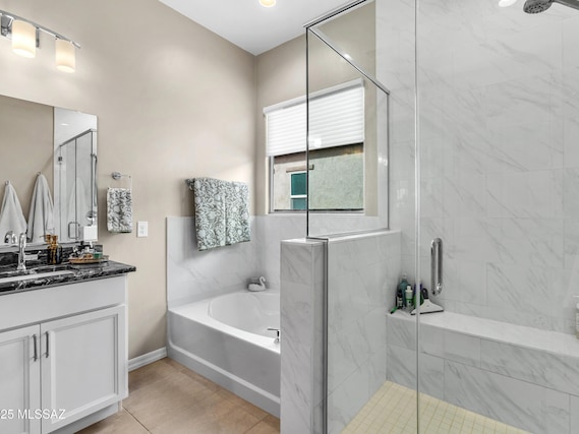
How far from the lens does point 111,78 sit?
2239 millimetres

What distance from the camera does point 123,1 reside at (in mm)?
2298

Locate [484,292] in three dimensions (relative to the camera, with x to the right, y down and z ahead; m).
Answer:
(0.90, 0.35, 1.37)

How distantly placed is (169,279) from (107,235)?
596 mm

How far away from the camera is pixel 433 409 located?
1.35m

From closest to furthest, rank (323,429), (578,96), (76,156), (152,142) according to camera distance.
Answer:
(578,96) → (323,429) → (76,156) → (152,142)

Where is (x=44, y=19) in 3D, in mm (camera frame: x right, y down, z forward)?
(-1508, -1218, 1946)

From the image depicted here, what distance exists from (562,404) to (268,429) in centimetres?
136

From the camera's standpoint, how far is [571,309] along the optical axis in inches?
45.3

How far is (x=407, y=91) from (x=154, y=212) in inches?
79.3

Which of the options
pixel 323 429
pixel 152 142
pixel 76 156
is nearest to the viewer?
pixel 323 429

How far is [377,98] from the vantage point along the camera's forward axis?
1.65m

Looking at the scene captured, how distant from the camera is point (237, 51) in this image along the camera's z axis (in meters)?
3.12

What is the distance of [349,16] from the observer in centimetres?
155

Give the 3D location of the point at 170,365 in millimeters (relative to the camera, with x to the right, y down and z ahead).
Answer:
(-910, 1142, 2382)

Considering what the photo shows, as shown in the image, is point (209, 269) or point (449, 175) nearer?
point (449, 175)

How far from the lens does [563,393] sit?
44.1 inches

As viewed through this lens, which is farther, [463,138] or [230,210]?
[230,210]

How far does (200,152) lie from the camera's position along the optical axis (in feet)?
9.16

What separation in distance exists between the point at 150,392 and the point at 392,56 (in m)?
2.52

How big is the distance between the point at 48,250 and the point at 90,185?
1.57 feet

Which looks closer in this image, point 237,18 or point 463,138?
point 463,138

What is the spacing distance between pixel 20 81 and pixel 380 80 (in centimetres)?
209
